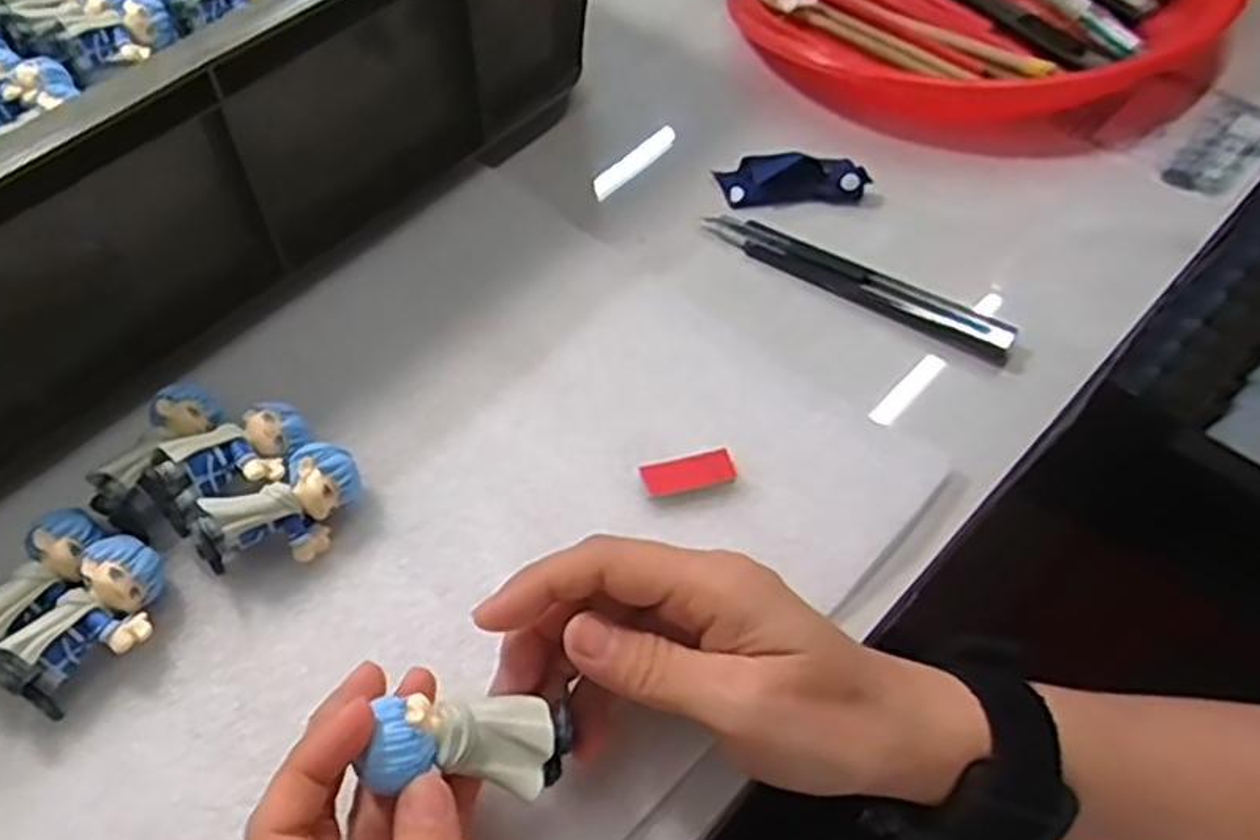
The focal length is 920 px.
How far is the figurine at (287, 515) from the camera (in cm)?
33.9
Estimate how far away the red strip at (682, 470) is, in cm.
34.7
